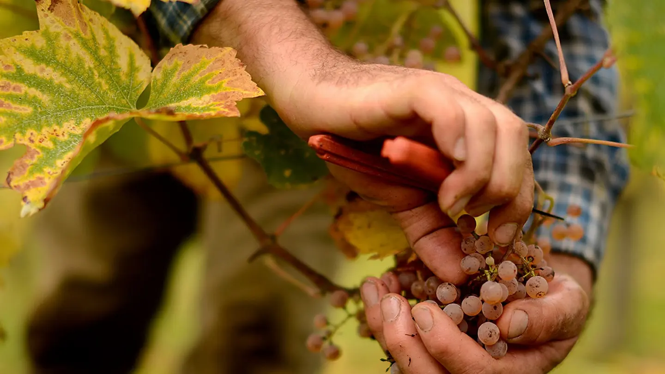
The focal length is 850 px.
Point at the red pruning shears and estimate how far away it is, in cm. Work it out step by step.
Position in the image: (390, 160)
Edges: (308, 140), (562, 218)
Apparent size = √((562 - 308)² + (218 - 140)²) = 266 px
Physical size ≈ 14.5 cm
Depth = focal length · physical size / apparent size = 850 · 14.5 / 266 = 46.3 cm
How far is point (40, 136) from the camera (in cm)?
47.8
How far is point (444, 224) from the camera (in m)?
0.517
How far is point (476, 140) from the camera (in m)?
0.432
